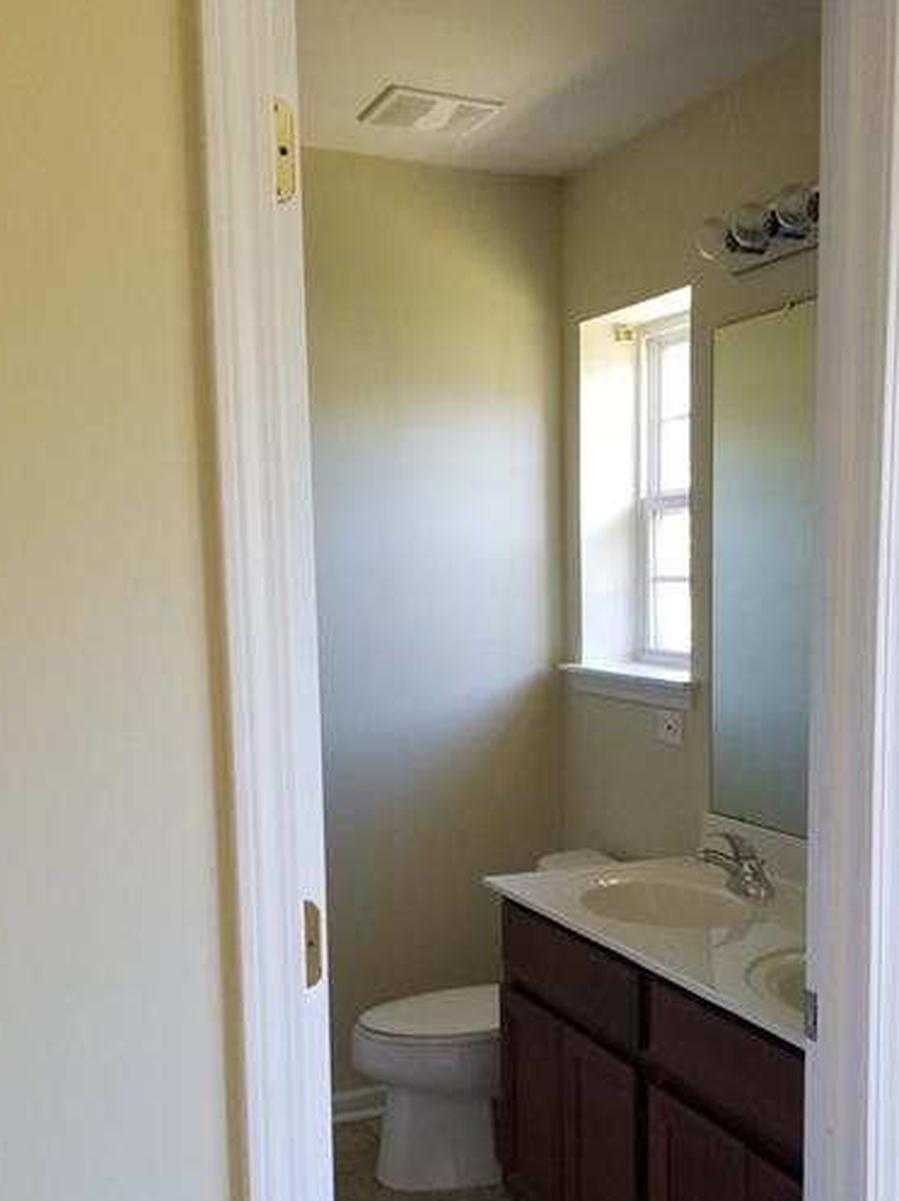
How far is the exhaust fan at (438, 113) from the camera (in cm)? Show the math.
Edges: (356, 119), (501, 104)
Actual span ≈ 33.2 cm
Span in pixels = √((501 − 356)² + (119 − 104)²) = 146 px
Focal length ≈ 1390 px
Distance = focal length × actual span / span in pixels = 1390 × 33.2 / 146 = 316.1 cm
